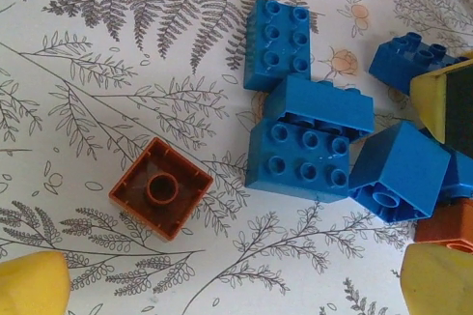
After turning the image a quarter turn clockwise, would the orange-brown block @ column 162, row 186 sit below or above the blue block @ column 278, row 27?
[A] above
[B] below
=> A
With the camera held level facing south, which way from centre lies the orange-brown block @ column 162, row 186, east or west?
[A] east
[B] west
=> A
